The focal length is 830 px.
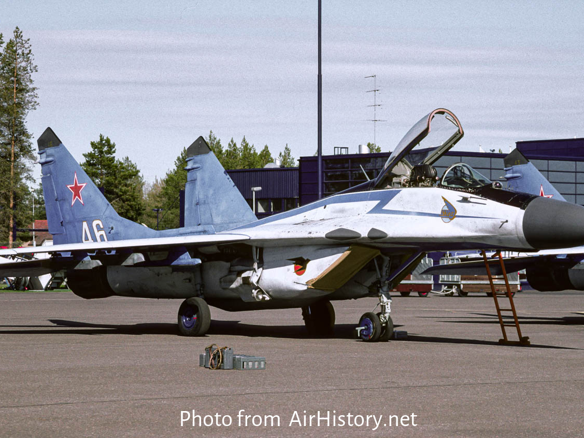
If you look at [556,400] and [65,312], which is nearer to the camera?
[556,400]

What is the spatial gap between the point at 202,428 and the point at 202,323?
9.30 m

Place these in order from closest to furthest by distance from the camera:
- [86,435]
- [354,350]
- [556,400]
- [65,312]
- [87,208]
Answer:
[86,435], [556,400], [354,350], [87,208], [65,312]

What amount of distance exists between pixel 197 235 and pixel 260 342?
3.82 m

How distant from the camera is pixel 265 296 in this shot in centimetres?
1507

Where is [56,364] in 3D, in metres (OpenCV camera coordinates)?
(-3.07, 1.89, 10.86)

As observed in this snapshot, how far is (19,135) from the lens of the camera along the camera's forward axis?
64693 mm

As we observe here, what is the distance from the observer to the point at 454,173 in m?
13.9

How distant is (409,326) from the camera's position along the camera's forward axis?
18.6 metres

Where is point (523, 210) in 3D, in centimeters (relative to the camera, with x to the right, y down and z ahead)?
(351, -13, 1259)

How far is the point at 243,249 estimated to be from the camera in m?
15.7

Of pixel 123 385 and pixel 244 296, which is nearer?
pixel 123 385

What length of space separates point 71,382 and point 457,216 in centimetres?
681

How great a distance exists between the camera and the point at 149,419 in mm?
6772

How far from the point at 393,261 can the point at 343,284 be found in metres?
1.05

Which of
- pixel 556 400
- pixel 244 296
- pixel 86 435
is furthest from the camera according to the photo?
pixel 244 296

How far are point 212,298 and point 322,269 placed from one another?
2.90 m

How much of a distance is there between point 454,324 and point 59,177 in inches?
386

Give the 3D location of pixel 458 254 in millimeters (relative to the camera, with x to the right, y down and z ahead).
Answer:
(8742, 1874, 43522)

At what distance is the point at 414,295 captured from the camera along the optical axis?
44.4m

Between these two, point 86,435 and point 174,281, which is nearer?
point 86,435

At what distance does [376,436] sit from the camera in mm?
6111

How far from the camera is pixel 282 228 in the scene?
1533cm
